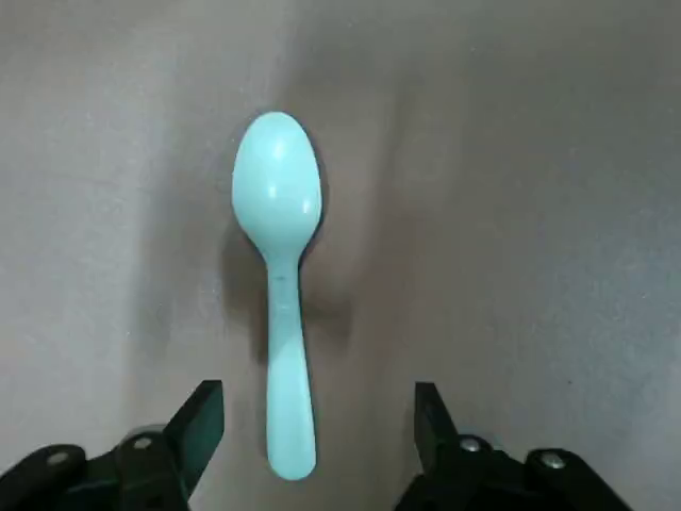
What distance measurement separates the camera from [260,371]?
18.0 cm

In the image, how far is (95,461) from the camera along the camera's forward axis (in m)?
0.104

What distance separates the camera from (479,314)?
17.2 cm

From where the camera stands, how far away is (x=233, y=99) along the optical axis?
15.1cm

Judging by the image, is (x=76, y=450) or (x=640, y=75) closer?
(x=76, y=450)

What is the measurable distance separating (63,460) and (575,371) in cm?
18.6

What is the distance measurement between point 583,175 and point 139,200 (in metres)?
0.172

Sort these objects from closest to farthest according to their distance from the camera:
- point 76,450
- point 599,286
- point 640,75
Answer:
point 76,450 < point 640,75 < point 599,286

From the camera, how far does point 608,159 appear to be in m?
0.155

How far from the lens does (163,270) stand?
0.552 ft

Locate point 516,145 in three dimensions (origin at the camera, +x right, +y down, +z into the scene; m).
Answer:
(0.065, -0.044, 0.154)

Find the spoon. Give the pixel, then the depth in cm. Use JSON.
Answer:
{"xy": [279, 202], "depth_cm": 15.0}

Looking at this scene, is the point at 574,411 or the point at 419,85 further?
the point at 574,411

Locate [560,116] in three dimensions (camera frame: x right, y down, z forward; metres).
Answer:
(0.081, -0.054, 0.151)

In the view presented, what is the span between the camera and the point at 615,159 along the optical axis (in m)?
0.155

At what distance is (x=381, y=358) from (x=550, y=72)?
12.8 cm

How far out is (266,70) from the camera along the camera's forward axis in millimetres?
148

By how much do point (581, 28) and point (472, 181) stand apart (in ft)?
0.207
